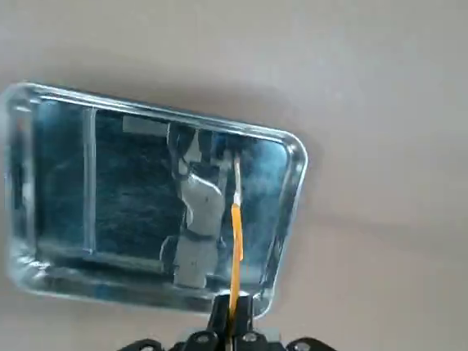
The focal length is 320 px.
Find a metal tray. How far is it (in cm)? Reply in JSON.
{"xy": [120, 186], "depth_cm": 30.7}
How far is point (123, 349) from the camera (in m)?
0.103
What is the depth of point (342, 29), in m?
0.272
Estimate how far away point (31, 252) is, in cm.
31.9
